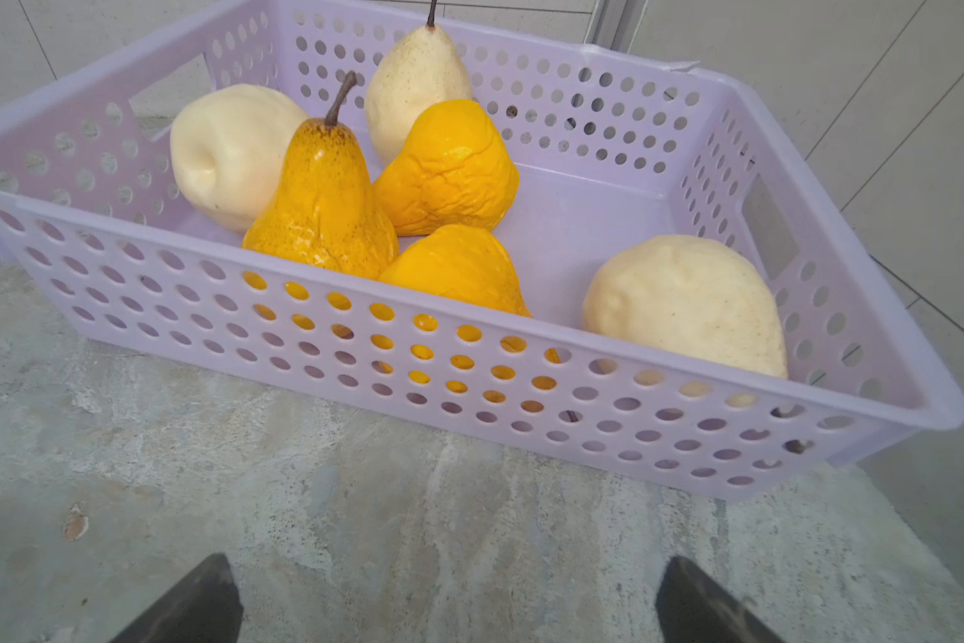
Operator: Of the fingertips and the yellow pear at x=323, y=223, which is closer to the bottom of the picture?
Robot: the fingertips
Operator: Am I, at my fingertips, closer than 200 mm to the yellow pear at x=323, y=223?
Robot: yes
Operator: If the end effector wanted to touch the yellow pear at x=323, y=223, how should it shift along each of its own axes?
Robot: left 52 mm / up 44 mm / forward 114 mm
